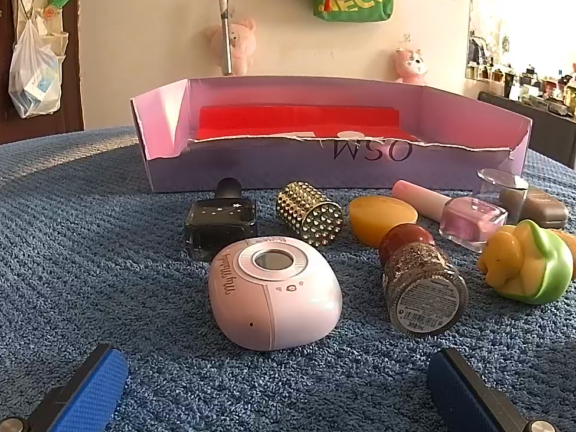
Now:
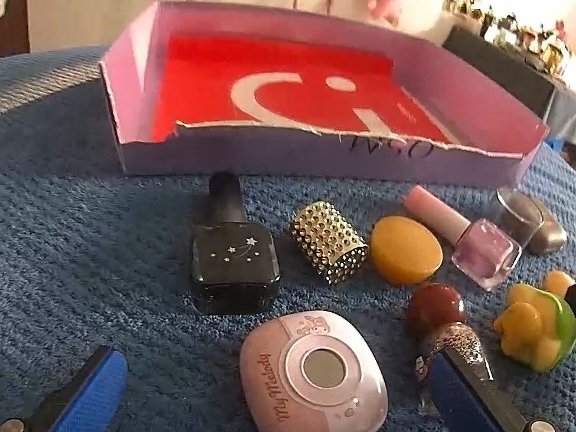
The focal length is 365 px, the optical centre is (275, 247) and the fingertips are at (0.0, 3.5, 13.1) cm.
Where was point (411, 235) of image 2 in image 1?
[386, 204]
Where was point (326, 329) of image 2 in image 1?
[283, 241]
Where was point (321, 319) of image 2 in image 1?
[282, 239]
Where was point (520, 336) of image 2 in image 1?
[503, 267]
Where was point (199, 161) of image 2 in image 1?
[210, 173]
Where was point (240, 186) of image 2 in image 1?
[243, 190]
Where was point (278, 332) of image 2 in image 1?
[242, 244]
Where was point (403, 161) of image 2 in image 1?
[390, 165]
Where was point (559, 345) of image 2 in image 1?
[544, 265]
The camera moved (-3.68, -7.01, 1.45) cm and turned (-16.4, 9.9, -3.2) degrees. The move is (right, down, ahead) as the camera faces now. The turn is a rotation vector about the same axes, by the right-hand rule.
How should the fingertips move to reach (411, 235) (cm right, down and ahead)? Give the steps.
Same point in image 1: (386, 204)
Lens distortion: small
With the camera's turn undone = (386, 204) rotated by (16.4, -9.9, 3.2) degrees = (331, 100)
Parallax in y = 100 - 235 = -135 px
Pixels from centre = 100 - 247 = -147 px
Depth = (focal length × move down - pixels from centre × move ahead) / parallax = (365 × (-7.01) - (-147) × 1.45) / (-135) = (-2558.65 - (-213.15)) / (-135) = -2345.5 / (-135) = 17.4 cm
Right of the camera ≈ 6.8 cm
Down from the camera ≈ -0.6 cm
Offset = (right, down, depth) - fingertips = (6.8, -0.6, 17.4) - (0.0, 3.5, 13.1) = (6.8, -4.1, 4.3) cm
Between the fingers? no
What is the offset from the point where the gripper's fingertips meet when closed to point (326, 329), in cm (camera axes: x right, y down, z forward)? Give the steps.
Same point in image 1: (283, 241)
Lens distortion: small
With the camera's turn undone = (283, 241) rotated by (16.4, -9.9, 3.2) degrees = (221, 131)
Parallax in y = 131 - 329 = -198 px
Pixels from centre = 131 - 247 = -116 px
Depth = (focal length × move down - pixels from centre × move ahead) / parallax = (365 × (-7.01) - (-116) × 1.45) / (-198) = (-2558.65 - (-168.2)) / (-198) = -2390.45 / (-198) = 12.1 cm
Right of the camera = (x - centre x) × depth / focal length = (326 - 275) × 12.1 / 365 = 1.7 cm
Down from the camera = (y - centre y) × depth / focal length = (329 - 247) × 12.1 / 365 = 2.7 cm
Offset = (right, down, depth) - fingertips = (1.7, 2.7, 12.1) - (0.0, 3.5, 13.1) = (1.7, -0.8, -1.0) cm
Between the fingers? yes
